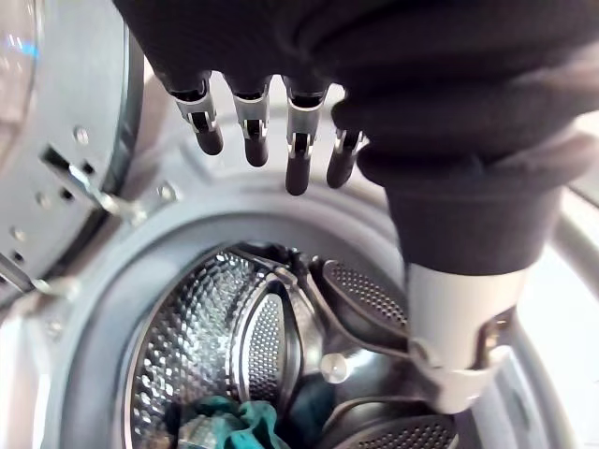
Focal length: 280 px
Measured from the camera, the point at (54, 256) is 0.210 m away.
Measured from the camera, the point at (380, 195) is 0.177 m away.
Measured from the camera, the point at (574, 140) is 0.042 m away.
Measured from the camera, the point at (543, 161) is 0.044 m away.
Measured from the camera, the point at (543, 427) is 0.112 m away.
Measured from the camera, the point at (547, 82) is 0.039 m away.
